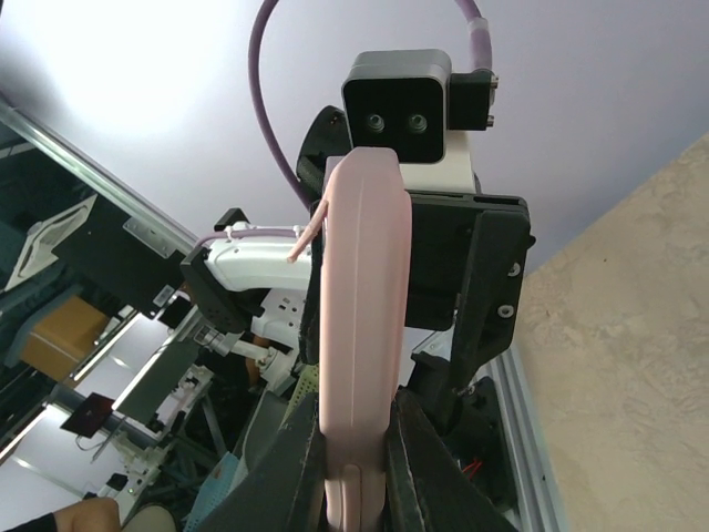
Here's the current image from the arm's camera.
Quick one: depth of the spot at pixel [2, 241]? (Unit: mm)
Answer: 3694 mm.
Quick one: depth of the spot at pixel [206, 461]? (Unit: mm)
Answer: 3487 mm.
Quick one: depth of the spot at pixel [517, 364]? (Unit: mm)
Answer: 610 mm.
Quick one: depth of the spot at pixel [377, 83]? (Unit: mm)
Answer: 175 mm.
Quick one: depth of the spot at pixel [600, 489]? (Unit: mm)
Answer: 399 mm.
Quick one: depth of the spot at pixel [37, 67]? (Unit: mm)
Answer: 722 mm.
